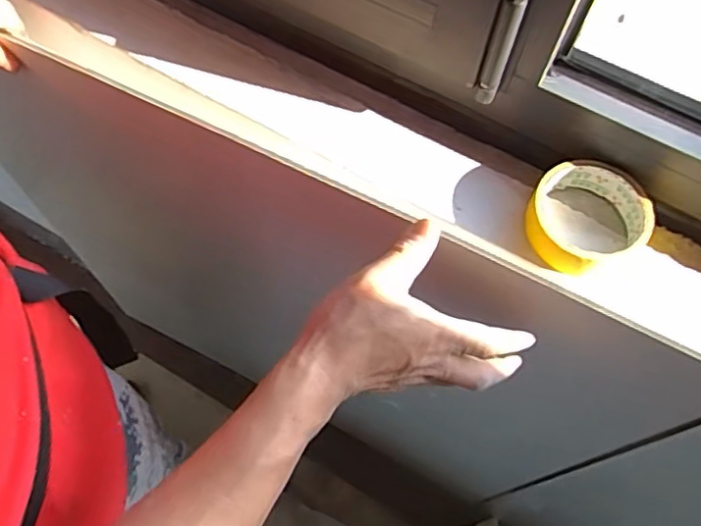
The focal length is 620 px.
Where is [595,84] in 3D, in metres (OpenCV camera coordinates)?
(0.182, -0.133, 0.464)

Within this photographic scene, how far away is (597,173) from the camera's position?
489 millimetres

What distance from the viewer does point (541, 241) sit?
0.47m

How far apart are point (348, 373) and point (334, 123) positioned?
0.23m

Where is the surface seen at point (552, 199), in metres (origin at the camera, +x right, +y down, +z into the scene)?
(0.163, -0.051, 0.505)

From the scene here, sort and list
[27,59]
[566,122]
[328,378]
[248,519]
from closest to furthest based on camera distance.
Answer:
[248,519] → [328,378] → [566,122] → [27,59]

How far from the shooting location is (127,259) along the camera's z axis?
1.07 metres

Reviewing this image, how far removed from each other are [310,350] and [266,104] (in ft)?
0.77

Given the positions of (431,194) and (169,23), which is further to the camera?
(169,23)

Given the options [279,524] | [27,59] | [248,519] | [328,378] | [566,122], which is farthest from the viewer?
[279,524]

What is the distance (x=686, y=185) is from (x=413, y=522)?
102.3 cm

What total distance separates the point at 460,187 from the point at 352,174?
89 millimetres

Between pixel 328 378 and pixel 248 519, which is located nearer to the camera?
pixel 248 519

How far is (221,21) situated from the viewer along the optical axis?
1.883ft

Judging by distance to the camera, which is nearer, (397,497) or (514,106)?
(514,106)

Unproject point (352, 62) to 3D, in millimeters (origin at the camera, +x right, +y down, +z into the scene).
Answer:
(2, -175, 544)

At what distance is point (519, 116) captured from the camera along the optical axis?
49.9cm

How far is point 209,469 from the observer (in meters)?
0.37

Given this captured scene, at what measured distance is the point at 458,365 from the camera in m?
0.46

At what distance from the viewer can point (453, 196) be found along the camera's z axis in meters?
0.50

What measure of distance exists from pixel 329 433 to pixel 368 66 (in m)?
0.95

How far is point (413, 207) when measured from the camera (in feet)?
1.64

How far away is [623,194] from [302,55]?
0.976ft
